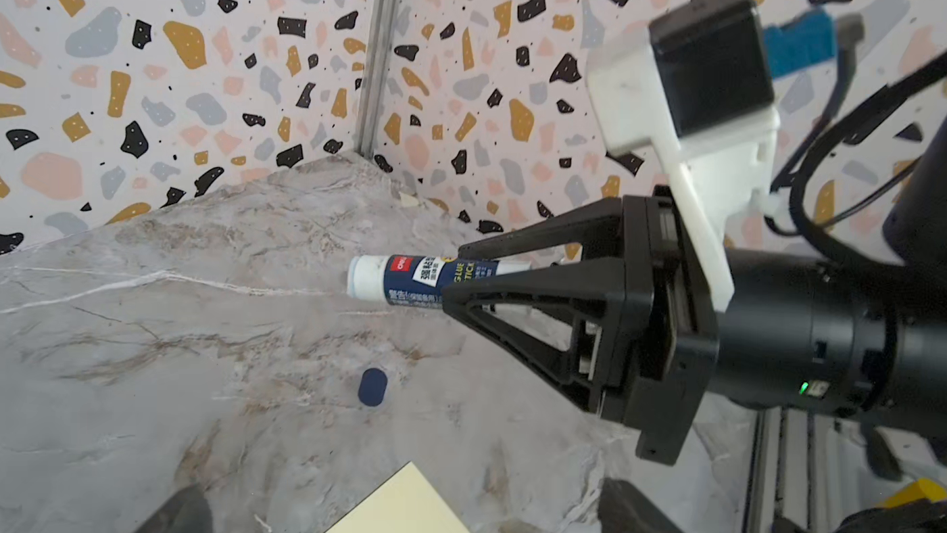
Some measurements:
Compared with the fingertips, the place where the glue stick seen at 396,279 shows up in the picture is higher.
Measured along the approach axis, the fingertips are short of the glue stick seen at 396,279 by 13.6 cm.
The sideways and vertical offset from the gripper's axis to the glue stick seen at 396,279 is 0.3 cm left and 2.4 cm down.
